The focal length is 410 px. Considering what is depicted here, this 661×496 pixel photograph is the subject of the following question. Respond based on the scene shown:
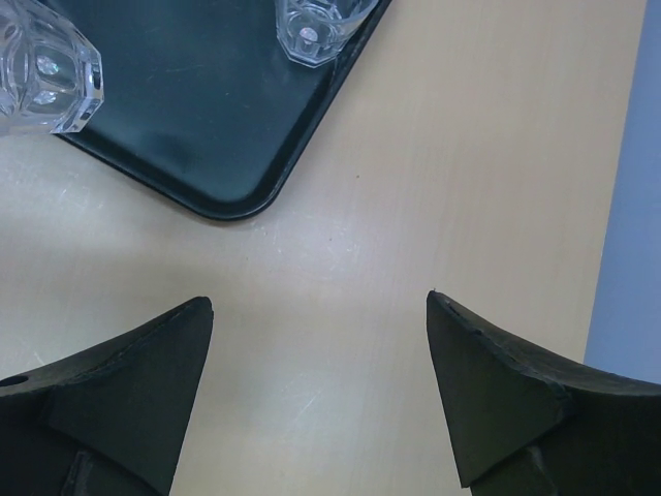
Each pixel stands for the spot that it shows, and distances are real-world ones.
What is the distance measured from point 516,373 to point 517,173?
0.29m

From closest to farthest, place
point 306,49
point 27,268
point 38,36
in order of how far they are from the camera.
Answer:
point 38,36 → point 27,268 → point 306,49

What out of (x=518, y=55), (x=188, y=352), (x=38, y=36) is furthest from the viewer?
(x=518, y=55)

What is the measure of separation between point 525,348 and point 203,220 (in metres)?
0.23

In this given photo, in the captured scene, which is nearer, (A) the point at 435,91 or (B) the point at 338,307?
(B) the point at 338,307

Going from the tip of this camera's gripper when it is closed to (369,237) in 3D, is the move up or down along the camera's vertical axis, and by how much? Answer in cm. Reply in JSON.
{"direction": "up", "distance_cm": 2.9}

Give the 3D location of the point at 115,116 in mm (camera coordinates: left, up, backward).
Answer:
(143, 89, -266)

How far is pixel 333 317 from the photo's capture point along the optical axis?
0.966 ft

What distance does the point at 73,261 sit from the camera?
10.20 inches

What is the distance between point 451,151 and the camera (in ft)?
1.05

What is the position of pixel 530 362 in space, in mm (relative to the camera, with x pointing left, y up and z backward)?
(-40, -23, -83)

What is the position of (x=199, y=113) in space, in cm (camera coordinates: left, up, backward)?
(9.1, 9.4, -27.8)

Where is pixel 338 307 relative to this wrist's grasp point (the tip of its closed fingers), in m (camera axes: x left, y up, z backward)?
(-0.009, -0.021, -0.146)

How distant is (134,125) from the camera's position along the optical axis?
0.882 feet

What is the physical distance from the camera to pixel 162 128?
0.894ft

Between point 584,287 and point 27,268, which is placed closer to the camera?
point 27,268

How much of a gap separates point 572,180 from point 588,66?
0.10m

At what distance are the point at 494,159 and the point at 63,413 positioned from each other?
1.079 ft

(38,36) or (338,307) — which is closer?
(38,36)

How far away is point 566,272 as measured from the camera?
0.34 metres

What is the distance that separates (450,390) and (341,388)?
0.19m

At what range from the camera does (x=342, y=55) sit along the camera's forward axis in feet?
0.95

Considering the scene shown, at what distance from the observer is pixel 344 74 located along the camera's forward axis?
278mm

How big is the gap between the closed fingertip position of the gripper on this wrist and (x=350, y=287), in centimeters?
15.0

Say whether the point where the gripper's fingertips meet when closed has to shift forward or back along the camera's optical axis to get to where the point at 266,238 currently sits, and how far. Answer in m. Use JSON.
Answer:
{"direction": "forward", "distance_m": 0.137}

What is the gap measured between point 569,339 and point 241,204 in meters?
0.29

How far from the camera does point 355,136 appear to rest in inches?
11.91
